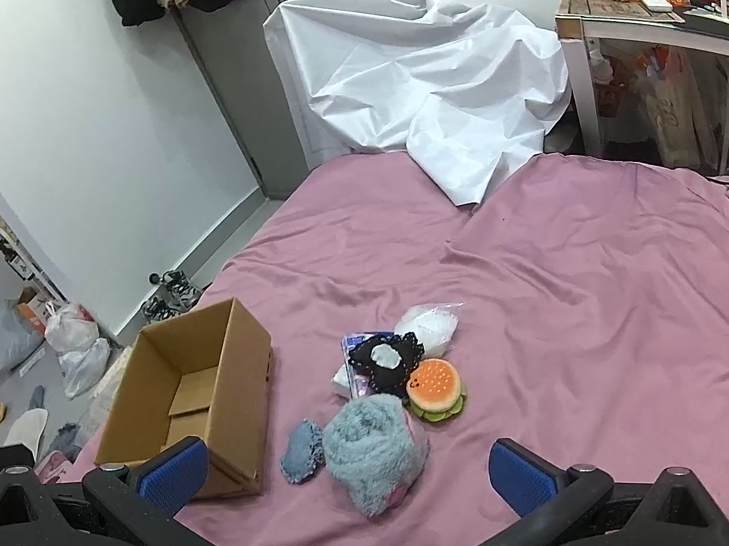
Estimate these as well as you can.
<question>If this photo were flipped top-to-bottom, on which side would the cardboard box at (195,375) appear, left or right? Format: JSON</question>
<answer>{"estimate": "left"}</answer>
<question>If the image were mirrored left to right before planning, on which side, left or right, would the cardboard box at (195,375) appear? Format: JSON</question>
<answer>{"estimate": "right"}</answer>
